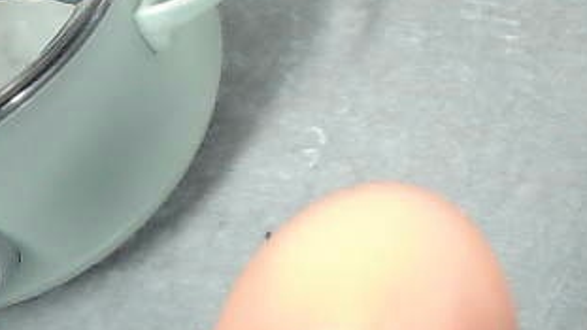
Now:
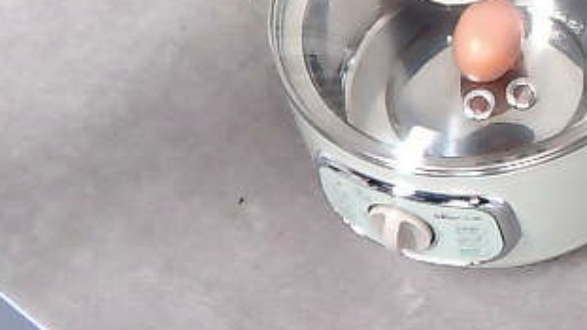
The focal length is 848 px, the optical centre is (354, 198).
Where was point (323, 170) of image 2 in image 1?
out of view
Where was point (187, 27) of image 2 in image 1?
out of view
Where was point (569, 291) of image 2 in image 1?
[137, 299]
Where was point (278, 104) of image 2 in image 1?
out of view
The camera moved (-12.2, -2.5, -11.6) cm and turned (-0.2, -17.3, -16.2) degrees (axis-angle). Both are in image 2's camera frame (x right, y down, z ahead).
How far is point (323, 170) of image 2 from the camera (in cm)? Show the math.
In image 1: out of view, so can't triangulate
Depth: about 49.7 cm
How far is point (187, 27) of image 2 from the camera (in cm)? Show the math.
In image 1: out of view, so can't triangulate
Depth: about 70.8 cm
